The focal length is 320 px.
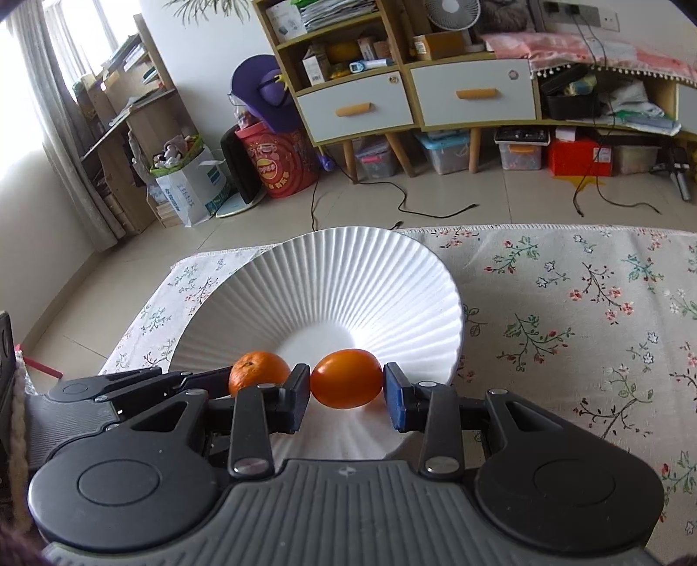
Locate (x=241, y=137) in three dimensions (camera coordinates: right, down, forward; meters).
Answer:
(-0.414, -0.630, 1.134)

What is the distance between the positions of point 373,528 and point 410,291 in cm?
17.2

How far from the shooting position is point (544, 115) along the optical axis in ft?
2.357

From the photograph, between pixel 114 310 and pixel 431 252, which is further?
pixel 114 310

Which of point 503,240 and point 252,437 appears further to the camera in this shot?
point 503,240

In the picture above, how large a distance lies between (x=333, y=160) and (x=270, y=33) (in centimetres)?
54.0

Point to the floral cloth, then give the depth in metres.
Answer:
[566, 314], 0.185 metres

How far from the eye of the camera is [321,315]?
0.246m

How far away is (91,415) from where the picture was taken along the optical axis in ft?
0.385

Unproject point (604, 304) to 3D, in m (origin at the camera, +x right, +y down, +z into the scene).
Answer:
(0.183, 0.006, 0.176)

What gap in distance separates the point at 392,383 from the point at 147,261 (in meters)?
1.661

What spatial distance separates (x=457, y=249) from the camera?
0.846 feet

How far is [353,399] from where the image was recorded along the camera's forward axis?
13.4 centimetres

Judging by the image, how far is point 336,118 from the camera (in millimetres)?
945

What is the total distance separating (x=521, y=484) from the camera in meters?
0.046

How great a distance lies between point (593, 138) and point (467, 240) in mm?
899

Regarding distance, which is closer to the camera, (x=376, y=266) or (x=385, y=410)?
(x=385, y=410)

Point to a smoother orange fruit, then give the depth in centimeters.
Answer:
(347, 378), 13.4 centimeters

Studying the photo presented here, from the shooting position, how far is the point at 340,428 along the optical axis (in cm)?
16.0
